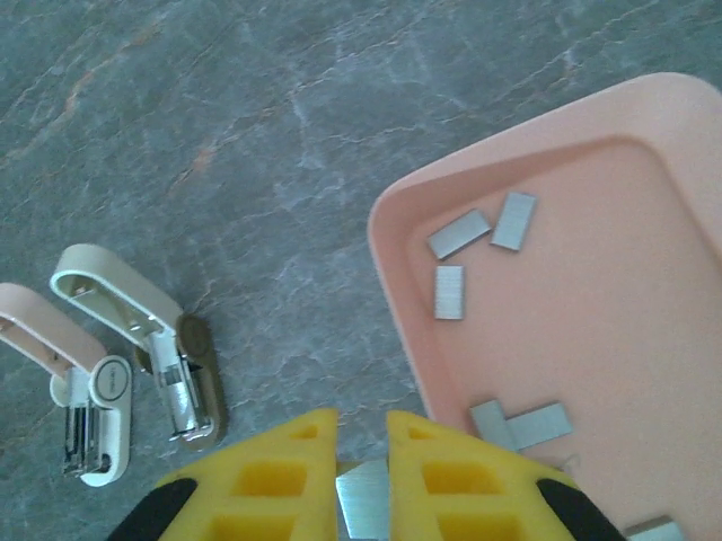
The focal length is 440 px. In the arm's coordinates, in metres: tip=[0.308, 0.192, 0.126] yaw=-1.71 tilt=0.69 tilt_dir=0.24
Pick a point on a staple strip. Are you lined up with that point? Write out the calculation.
Staple strip: pixel (363, 504)
Going straight down, the gripper lands at: (421, 396)
Gap right in the picture ≈ -0.002 m
Gap up in the picture ≈ -0.014 m
Picture right, in the arm's axes = (cos(yaw), sin(yaw)) = (cos(-1.71), sin(-1.71)) = (-0.139, -0.990)
Picture up, in the arm's axes = (-sin(yaw), cos(yaw)) = (0.990, -0.139)
Move = gap right * picture right + gap up * picture up = -0.002 * (-0.139, -0.990) + (-0.014) * (0.990, -0.139) = (-0.014, 0.004) m
Goal = tip + move = (0.308, 0.192) + (-0.014, 0.004) = (0.294, 0.196) m
Length of the move = sqrt((-0.014)^2 + 0.004^2) = 0.015 m
Lined up (within 0.02 m)? 0.015 < 0.02, so yes
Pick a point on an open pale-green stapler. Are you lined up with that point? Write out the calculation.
Open pale-green stapler: pixel (177, 387)
Going straight down, the gripper lands at: (421, 396)
Gap right in the picture ≈ -0.122 m
Gap up in the picture ≈ -0.002 m
Picture right, in the arm's axes = (cos(yaw), sin(yaw)) = (cos(-1.71), sin(-1.71)) = (-0.139, -0.990)
Picture up, in the arm's axes = (-sin(yaw), cos(yaw)) = (0.990, -0.139)
Move = gap right * picture right + gap up * picture up = -0.122 * (-0.139, -0.990) + (-0.002) * (0.990, -0.139) = (0.015, 0.121) m
Goal = tip + move = (0.308, 0.192) + (0.015, 0.121) = (0.323, 0.313) m
Length of the move = sqrt(0.015^2 + 0.121^2) = 0.122 m
Lined up (within 0.02 m)? 0.122 >= 0.02, so no
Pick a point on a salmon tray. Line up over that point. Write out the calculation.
Salmon tray: pixel (395, 242)
Going straight down, the gripper lands at: (421, 396)
Gap right in the picture ≈ -0.016 m
Gap up in the picture ≈ 0.063 m
Picture right, in the arm's axes = (cos(yaw), sin(yaw)) = (cos(-1.71), sin(-1.71)) = (-0.139, -0.990)
Picture up, in the arm's axes = (-sin(yaw), cos(yaw)) = (0.990, -0.139)
Move = gap right * picture right + gap up * picture up = -0.016 * (-0.139, -0.990) + 0.063 * (0.990, -0.139) = (0.065, 0.007) m
Goal = tip + move = (0.308, 0.192) + (0.065, 0.007) = (0.373, 0.199) m
Length of the move = sqrt(0.065^2 + 0.007^2) = 0.065 m
Lined up to begin with (within 0.02 m)? 0.065 >= 0.02, so no
